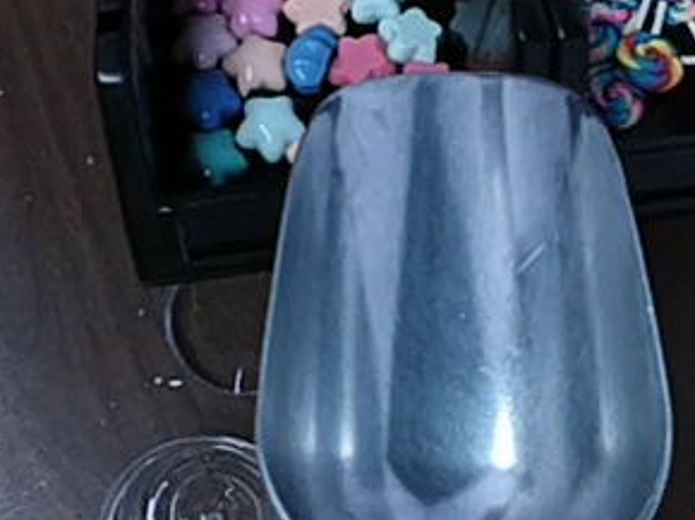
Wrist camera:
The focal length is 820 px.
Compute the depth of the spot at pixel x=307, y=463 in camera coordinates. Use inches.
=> Somewhere near 4.1 inches.
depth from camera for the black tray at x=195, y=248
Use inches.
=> About 9.2 inches.
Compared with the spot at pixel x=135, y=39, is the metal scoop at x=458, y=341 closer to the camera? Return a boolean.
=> True
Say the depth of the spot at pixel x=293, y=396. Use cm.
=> Looks like 11.0 centimeters.
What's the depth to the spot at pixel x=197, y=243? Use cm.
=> About 23.4 centimeters from the camera.
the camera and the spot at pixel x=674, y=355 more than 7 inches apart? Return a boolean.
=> True
